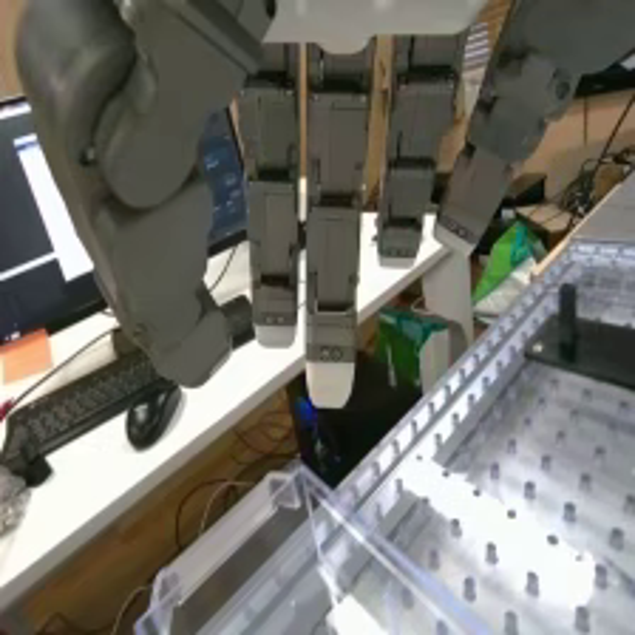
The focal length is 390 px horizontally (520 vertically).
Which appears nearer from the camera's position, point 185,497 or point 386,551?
point 386,551

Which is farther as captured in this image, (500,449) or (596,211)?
(596,211)

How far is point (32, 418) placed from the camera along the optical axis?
0.650m

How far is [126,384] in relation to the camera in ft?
2.180

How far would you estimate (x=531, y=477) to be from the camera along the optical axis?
0.273m

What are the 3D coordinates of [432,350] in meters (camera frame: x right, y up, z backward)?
(0.330, -0.076, -1.159)

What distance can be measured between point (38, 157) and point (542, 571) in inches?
35.11

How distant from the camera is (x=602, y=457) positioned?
0.888ft

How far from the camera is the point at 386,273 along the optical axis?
2.573 feet

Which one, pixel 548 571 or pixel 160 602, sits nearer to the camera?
pixel 160 602

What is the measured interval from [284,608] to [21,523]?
0.425m

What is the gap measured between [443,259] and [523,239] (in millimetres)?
1251

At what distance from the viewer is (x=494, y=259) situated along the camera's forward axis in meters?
1.979

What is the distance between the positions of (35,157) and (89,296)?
213 mm

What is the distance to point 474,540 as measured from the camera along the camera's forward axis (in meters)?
0.251

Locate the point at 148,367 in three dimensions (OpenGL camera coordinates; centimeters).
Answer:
(-31.2, -6.9, -69.9)

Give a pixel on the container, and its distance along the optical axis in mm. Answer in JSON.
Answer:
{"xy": [236, 559], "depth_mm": 215}

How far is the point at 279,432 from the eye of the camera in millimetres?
1742
